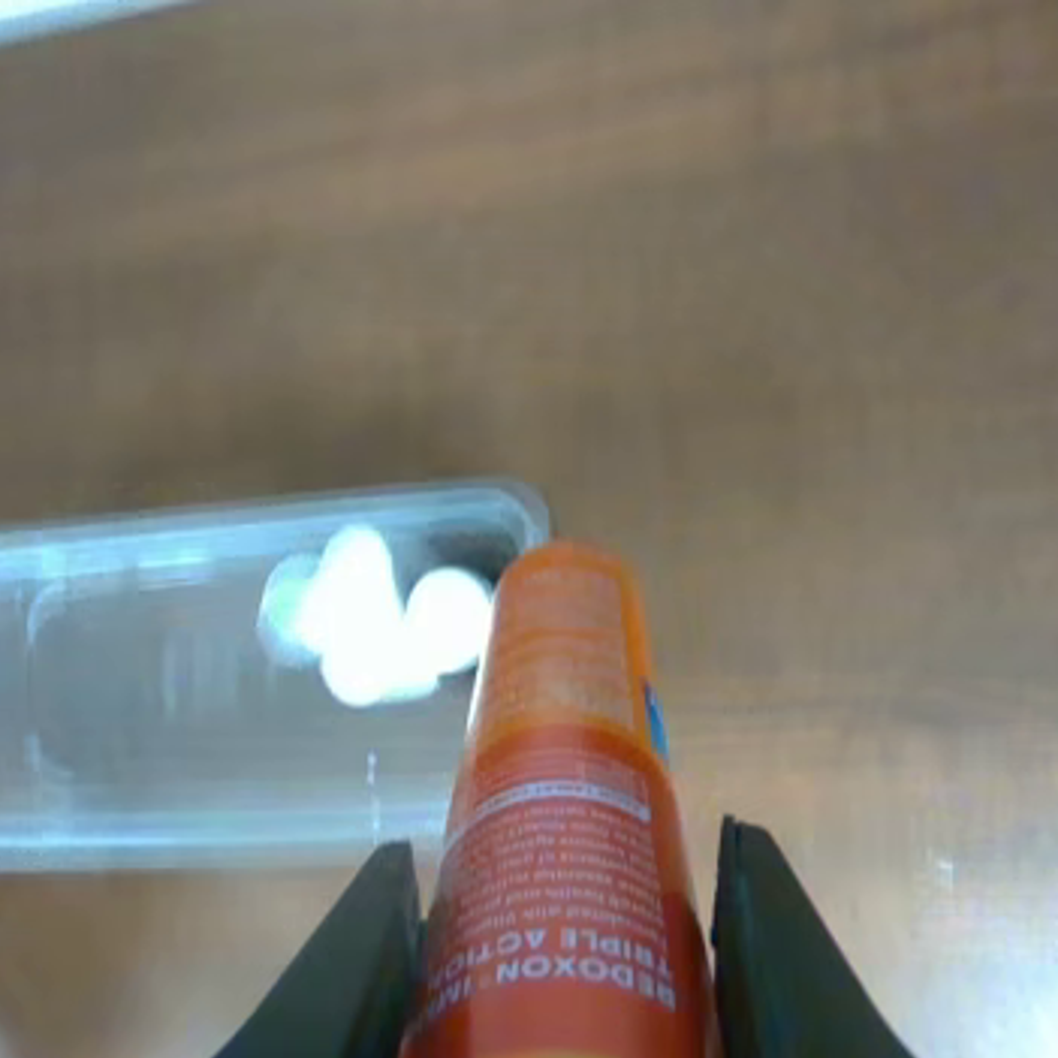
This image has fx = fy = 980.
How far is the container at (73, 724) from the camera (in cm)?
49.7
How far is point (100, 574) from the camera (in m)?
0.514
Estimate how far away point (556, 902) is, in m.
0.076
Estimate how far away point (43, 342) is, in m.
0.537
